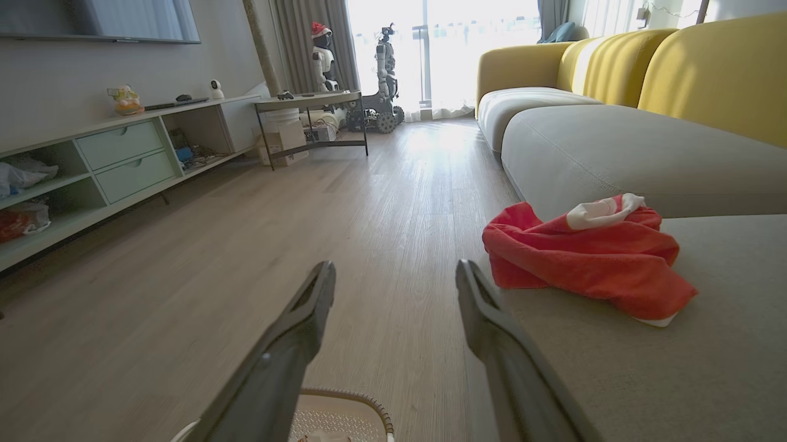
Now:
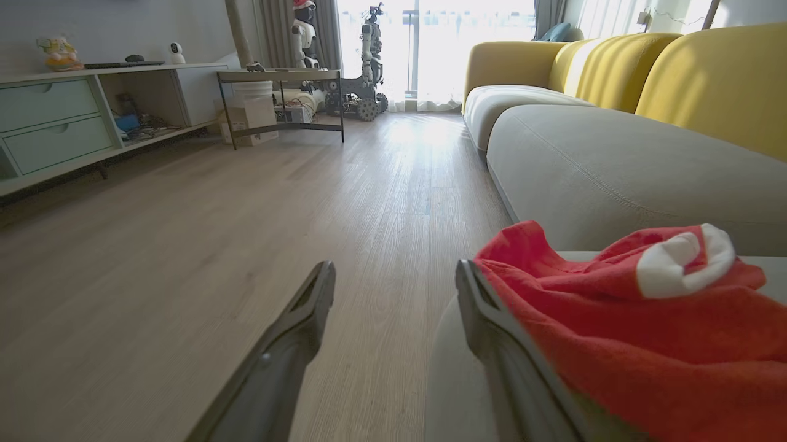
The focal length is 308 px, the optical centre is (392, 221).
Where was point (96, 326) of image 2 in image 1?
[196, 317]
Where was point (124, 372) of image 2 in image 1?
[227, 347]
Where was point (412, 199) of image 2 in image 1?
[436, 201]
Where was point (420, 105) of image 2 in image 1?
[435, 114]
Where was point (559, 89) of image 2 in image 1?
[567, 88]
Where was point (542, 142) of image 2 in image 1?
[547, 142]
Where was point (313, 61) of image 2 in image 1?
[333, 83]
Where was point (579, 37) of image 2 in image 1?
[584, 35]
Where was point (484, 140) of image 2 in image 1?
[498, 143]
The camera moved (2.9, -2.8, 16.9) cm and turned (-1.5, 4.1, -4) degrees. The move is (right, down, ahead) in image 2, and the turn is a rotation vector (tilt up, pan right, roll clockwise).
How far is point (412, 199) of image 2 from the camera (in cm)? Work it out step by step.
Match in image 1: (436, 201)
Lens distortion: small
Without the rotation = (436, 201) rotated by (1.5, -4.1, 4) degrees = (415, 195)
Parallax in y = 195 - 199 = -4 px, too small to triangulate
Depth by eye ~ 134.2 cm
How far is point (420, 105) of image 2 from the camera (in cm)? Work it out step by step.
Match in image 1: (435, 114)
Lens distortion: small
Without the rotation = (435, 114) rotated by (1.5, -4.1, 4) degrees = (421, 108)
Parallax in y = 108 - 105 = 3 px, too small to triangulate
Depth by eye ~ 371.6 cm
